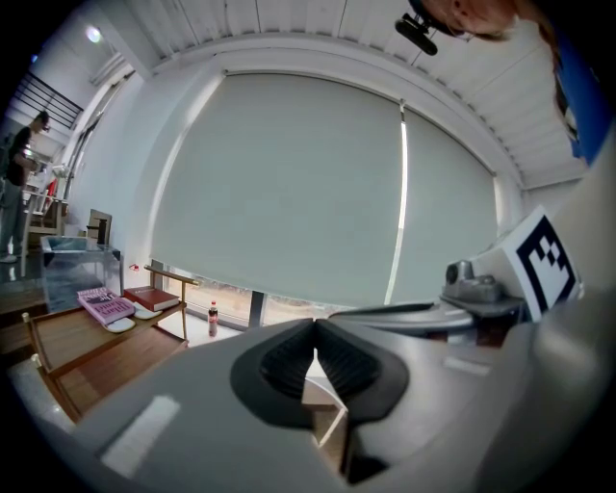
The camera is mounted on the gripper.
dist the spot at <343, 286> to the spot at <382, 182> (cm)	74.3
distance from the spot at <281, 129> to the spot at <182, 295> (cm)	115.8
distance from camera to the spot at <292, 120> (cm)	82.4
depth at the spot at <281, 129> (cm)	81.8
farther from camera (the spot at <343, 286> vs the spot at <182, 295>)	spot at <343, 286>
